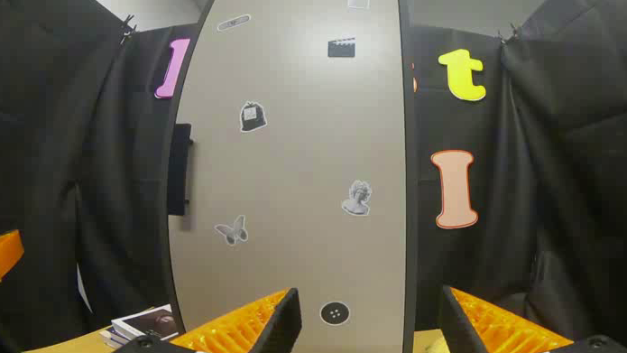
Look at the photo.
### Tell me the distance between the surface at (x=508, y=9) and the spot at pixel (x=294, y=182).
2839 mm

### In this image, which is closer: the surface at (x=429, y=239) or the spot at pixel (x=294, y=182)?
The spot at pixel (x=294, y=182)

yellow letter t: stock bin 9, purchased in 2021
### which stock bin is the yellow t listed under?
The yellow t is listed under stock bin 9.

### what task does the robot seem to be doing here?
It's not clear from this one frame, but the open gripper is facing an upright panel with stickers or magnets on it.

### What is the distance between the camera and the surface at (x=390, y=336)?
353 mm

### Measured from the camera, is the surface at (x=492, y=88) farther than the surface at (x=508, y=9)? Return a boolean.
False

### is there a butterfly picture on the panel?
Yes, there's a grey butterfly on the left side of the panel.

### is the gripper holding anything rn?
No, the gripper looks empty and isn't touching anything I can see.

